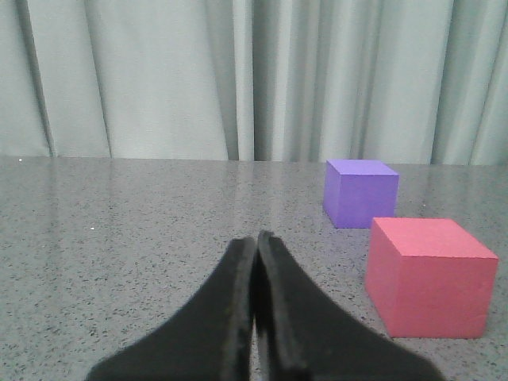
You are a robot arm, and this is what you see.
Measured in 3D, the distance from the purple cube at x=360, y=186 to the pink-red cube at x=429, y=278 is 17 cm.
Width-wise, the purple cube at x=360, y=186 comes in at 8 cm.
